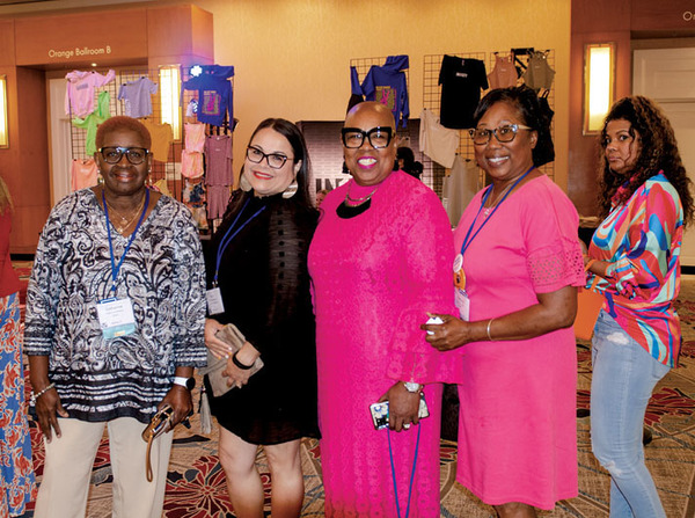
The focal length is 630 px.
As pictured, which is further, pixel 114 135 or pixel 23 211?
pixel 23 211

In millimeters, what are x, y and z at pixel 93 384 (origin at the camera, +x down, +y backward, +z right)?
(391, -1961, -794)

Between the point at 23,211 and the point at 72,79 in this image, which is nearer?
the point at 72,79

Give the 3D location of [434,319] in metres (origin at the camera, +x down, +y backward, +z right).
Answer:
(0.17, -1.81, 0.25)

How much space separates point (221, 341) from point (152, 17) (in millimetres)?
9859

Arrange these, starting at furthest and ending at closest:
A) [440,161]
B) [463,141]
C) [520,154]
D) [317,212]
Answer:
[463,141], [440,161], [317,212], [520,154]

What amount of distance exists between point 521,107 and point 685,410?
11.0 ft

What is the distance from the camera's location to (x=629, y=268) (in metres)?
2.12

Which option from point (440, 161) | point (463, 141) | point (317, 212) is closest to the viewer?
point (317, 212)

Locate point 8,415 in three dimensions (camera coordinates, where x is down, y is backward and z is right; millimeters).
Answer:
(677, -2719, -1467)

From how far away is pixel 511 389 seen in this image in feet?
5.96

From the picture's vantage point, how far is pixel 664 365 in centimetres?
211

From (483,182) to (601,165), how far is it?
7.19m

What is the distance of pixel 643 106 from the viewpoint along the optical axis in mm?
2281

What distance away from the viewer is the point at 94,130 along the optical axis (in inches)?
363

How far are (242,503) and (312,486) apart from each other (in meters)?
0.99

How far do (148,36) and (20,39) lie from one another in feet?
8.78

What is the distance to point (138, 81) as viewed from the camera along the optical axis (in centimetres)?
903

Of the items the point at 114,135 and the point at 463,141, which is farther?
the point at 463,141

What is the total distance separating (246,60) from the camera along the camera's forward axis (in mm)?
10891

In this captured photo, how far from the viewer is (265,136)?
2.17 metres

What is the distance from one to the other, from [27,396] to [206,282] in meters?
3.03

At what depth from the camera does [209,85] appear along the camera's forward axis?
8602mm
